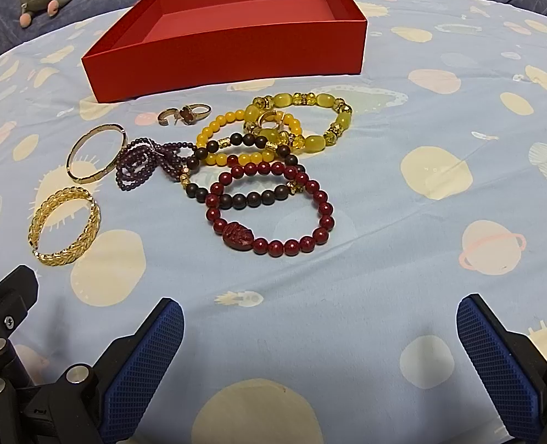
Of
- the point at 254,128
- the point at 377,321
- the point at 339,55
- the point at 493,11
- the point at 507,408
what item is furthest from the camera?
the point at 493,11

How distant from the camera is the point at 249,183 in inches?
7.85

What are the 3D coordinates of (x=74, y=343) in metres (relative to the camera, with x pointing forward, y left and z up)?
(0.148, 0.106, -0.063)

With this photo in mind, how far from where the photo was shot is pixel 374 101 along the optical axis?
0.24m

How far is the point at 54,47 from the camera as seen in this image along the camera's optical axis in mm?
433

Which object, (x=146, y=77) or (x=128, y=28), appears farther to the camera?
(x=128, y=28)

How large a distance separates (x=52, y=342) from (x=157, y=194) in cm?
11.0

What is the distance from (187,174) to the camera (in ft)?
0.67

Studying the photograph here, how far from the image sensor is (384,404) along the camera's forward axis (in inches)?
4.71

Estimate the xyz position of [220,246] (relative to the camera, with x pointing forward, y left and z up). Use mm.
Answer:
(175, 28, -13)

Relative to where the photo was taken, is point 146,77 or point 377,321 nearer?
point 377,321

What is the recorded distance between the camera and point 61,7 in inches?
32.19

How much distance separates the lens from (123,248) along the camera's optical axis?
0.18 m

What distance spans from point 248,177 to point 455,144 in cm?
14.0

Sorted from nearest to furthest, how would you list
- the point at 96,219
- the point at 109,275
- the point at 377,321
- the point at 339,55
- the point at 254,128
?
the point at 377,321 < the point at 109,275 < the point at 96,219 < the point at 254,128 < the point at 339,55

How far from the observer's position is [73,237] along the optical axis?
189 mm

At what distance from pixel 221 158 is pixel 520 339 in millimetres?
184

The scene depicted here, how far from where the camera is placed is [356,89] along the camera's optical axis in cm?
24.7

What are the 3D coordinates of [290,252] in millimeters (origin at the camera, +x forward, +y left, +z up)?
(167, -8, -15)

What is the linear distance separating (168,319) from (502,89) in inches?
12.39

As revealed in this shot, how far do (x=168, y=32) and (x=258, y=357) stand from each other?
0.39m

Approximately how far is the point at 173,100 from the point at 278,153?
0.12 meters

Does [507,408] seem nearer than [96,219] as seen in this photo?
Yes
